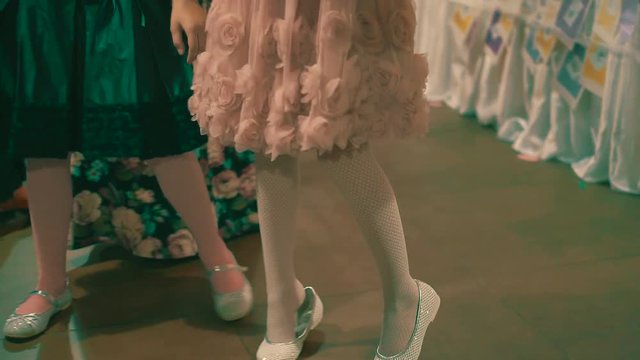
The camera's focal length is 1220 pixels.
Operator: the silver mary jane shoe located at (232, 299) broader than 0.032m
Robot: Yes
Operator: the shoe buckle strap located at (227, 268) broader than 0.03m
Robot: No
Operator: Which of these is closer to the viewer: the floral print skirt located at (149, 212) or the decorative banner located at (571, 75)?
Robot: The floral print skirt
